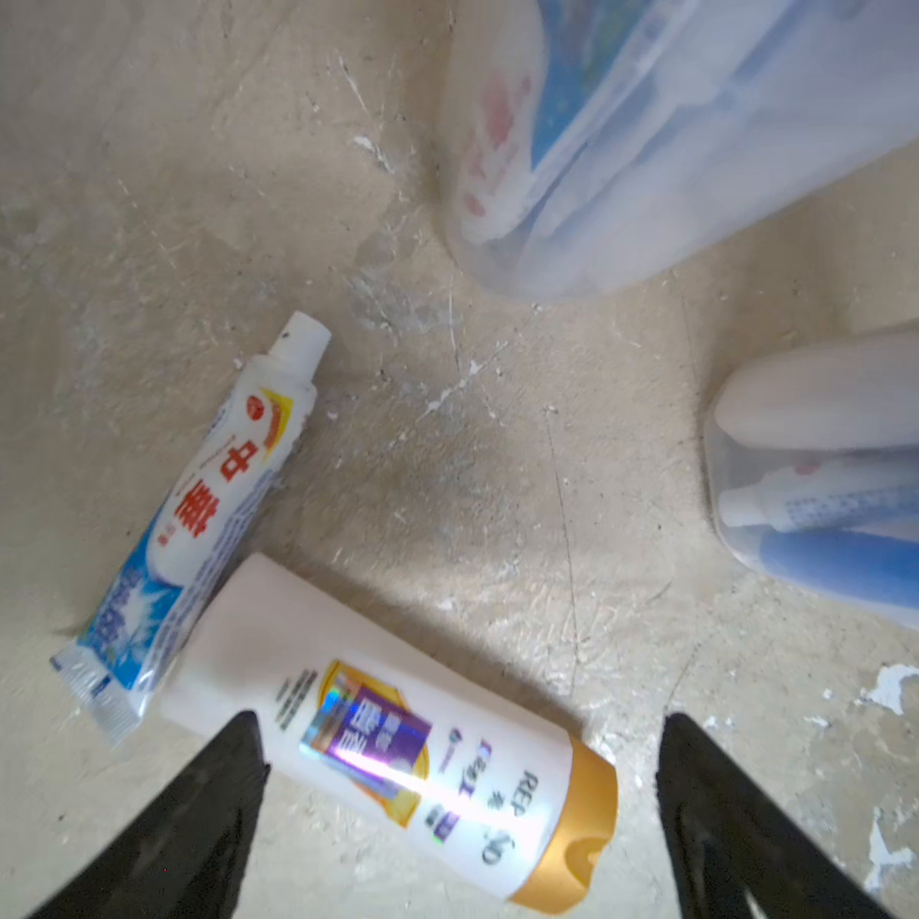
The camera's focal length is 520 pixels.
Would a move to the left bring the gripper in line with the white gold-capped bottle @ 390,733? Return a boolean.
true
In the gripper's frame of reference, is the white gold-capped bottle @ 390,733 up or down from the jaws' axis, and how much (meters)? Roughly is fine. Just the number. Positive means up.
-0.03
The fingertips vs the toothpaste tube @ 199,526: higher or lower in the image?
lower
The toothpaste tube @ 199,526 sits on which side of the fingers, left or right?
left
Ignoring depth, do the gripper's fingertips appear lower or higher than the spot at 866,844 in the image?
higher
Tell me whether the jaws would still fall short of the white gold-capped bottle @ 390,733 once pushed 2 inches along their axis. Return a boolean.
false
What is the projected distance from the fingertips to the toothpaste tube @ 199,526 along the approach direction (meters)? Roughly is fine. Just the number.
0.04
